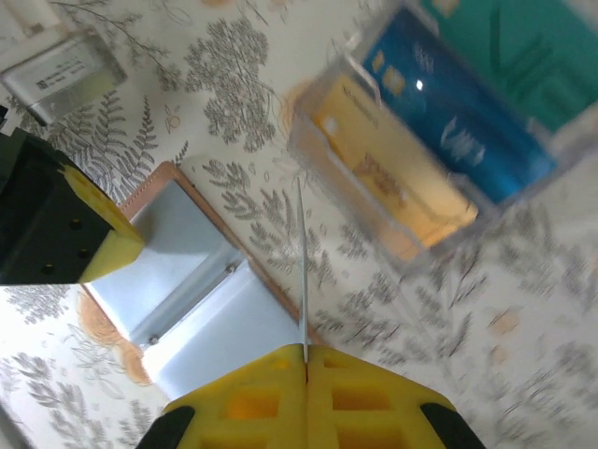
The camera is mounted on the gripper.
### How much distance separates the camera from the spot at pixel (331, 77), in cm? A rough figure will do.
Roughly 18 cm.

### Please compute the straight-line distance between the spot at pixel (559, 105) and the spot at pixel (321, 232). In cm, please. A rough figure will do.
Around 13 cm.

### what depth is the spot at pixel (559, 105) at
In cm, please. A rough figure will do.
The depth is 15 cm.

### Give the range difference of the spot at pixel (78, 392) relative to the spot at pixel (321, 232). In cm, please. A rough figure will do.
4 cm.

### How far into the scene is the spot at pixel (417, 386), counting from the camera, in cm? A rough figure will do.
I'd say 7 cm.

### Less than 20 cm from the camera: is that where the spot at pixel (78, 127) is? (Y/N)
N

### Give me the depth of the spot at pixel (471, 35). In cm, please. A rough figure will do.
About 15 cm from the camera.

